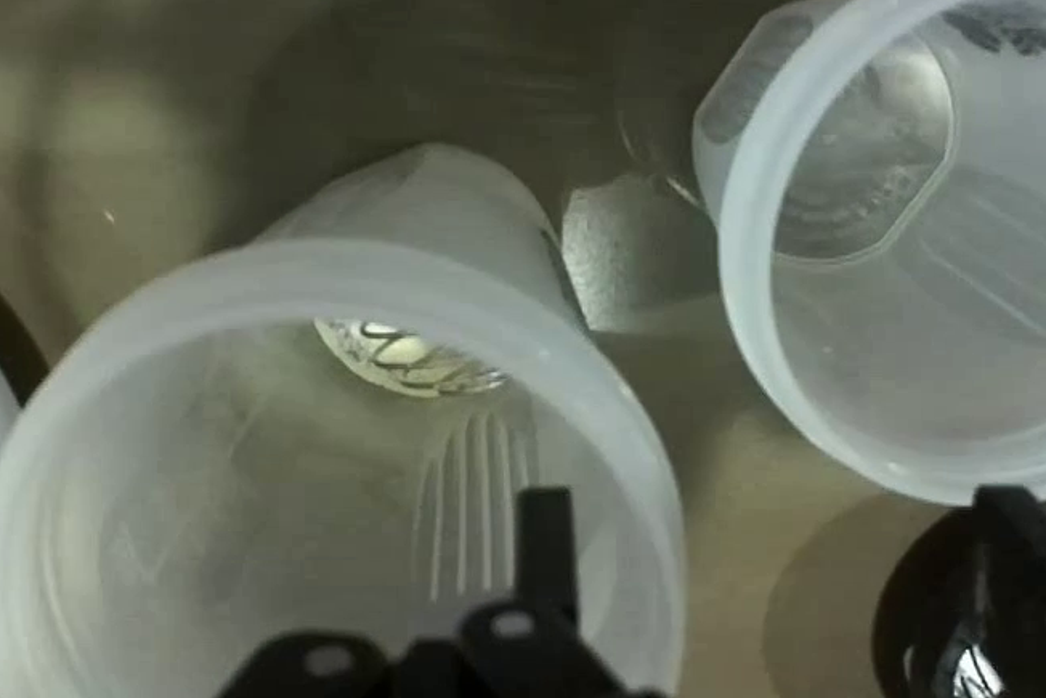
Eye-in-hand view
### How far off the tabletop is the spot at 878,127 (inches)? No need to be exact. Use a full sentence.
Relative to the tabletop, the height of the spot at 878,127 is 0 inches.

